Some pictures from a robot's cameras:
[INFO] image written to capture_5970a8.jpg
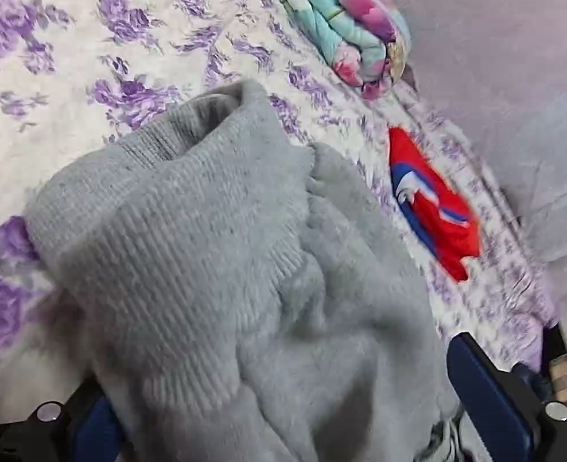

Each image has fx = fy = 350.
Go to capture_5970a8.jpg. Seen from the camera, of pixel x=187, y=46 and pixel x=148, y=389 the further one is pixel x=187, y=46.
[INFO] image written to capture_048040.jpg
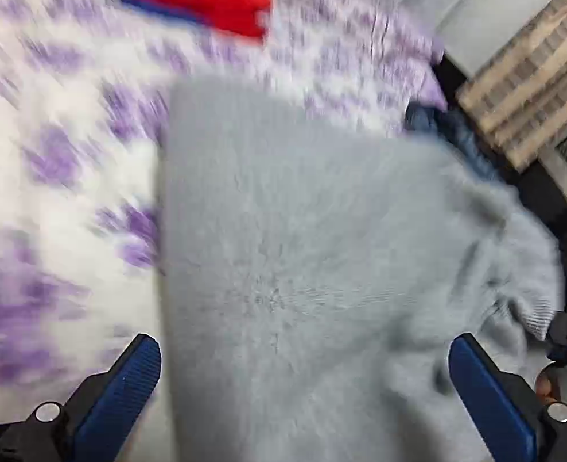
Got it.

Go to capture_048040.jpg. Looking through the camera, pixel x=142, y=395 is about 9.7 cm away.
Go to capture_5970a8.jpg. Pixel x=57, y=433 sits 5.7 cm from the camera.
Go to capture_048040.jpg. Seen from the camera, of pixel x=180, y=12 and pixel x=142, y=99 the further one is pixel x=180, y=12.
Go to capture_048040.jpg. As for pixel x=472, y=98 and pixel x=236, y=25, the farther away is pixel x=472, y=98.
